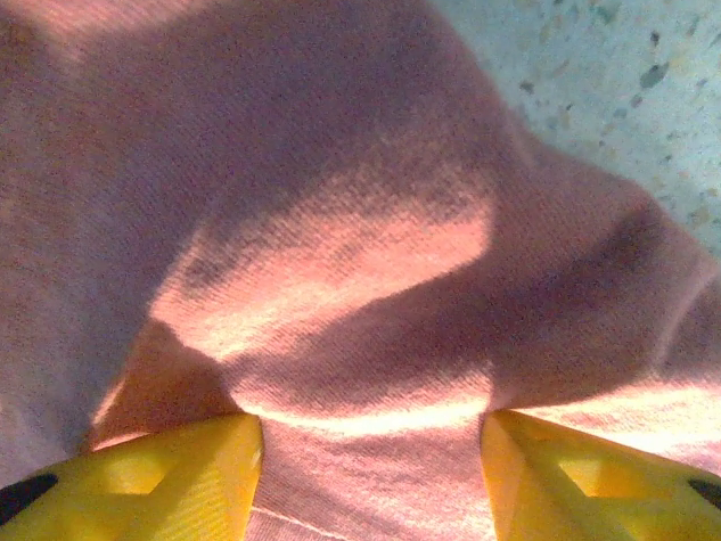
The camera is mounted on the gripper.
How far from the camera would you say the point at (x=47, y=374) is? ~8.4 cm
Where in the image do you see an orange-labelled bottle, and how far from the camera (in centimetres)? No orange-labelled bottle in this image
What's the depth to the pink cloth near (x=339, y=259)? ~6.6 cm
